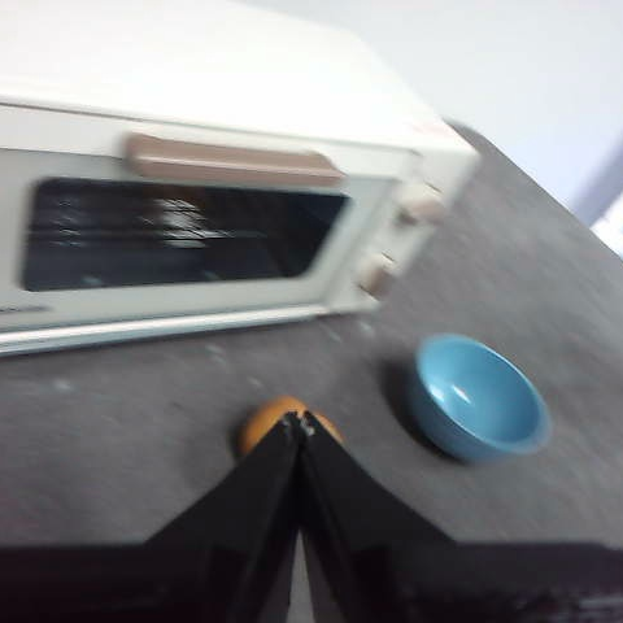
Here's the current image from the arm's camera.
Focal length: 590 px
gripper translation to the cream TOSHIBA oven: left: 8 centimetres, then up: 3 centimetres, then forward: 21 centimetres
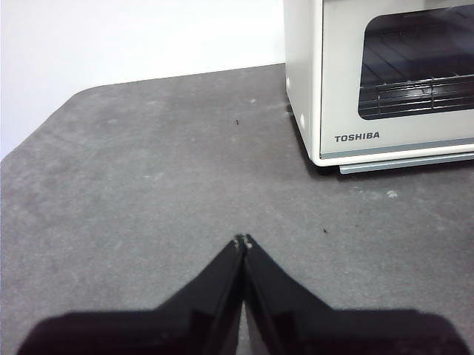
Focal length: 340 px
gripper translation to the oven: right: 13 centimetres, then up: 2 centimetres, then forward: 20 centimetres
